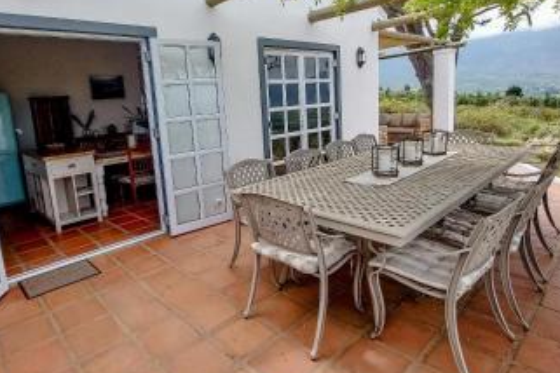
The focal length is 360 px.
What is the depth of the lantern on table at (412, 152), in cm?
301.6
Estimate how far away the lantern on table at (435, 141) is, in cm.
341.6
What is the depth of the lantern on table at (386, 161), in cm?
267.0
